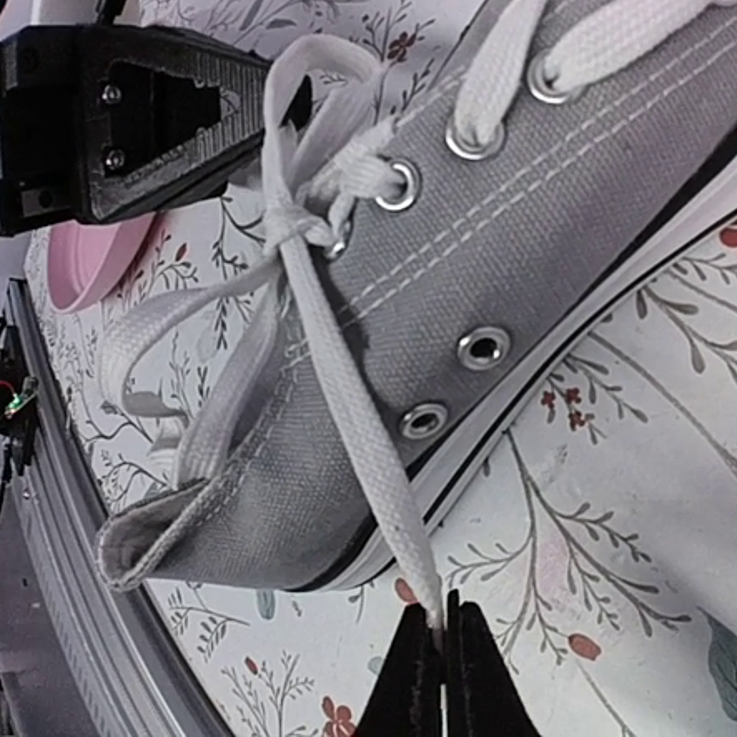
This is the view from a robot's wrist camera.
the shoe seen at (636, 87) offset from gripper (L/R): 0.029 metres right
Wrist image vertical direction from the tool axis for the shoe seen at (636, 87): up
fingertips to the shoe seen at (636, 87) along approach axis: 0.022 metres
